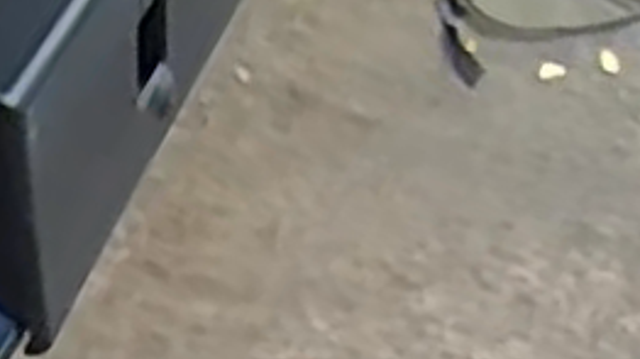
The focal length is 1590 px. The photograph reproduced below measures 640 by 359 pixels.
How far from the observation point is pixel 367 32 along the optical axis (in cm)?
119.1

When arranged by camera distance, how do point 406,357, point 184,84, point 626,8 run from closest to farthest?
1. point 184,84
2. point 406,357
3. point 626,8

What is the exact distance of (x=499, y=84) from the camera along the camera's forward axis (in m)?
1.170

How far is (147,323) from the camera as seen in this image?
982mm

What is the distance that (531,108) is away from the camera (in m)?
1.144

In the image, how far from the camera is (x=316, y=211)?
3.463 ft

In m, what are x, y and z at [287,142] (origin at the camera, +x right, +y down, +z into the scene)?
(-0.023, -0.025, 1.102)

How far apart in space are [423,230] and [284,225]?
9.2 centimetres

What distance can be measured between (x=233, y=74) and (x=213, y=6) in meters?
0.655

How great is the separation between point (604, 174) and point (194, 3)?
67.4 centimetres

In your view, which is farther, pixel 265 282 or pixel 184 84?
pixel 265 282

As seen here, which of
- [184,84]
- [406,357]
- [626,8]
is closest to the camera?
[184,84]

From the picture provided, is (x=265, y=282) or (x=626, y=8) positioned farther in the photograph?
(x=626, y=8)

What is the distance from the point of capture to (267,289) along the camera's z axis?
1004 millimetres

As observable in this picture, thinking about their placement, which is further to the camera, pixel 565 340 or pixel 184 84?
pixel 565 340

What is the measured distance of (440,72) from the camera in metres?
1.172

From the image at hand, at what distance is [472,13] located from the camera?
120.6 centimetres

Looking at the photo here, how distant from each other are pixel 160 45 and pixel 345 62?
0.724 m

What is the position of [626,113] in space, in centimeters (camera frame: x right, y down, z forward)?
(22.3, -4.8, 114.7)

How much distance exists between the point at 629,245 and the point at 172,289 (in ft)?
1.002

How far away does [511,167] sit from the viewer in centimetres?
109.5

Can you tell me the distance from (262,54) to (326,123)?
0.079 m

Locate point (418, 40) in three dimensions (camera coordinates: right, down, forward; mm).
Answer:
(74, -104, 1185)
